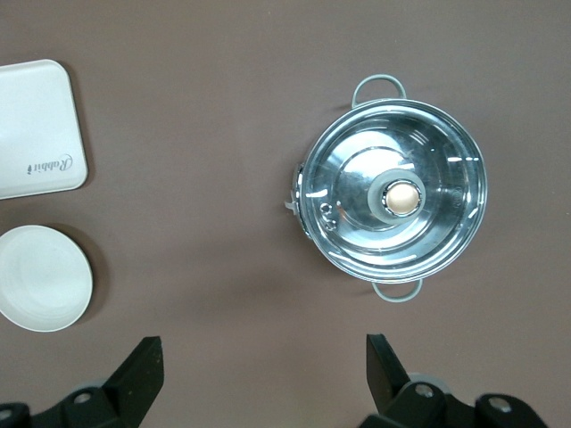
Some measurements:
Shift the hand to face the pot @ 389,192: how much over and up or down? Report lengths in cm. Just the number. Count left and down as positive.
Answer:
(-13.2, -5.9)
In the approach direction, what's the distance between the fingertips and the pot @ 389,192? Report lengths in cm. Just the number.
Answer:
24.6
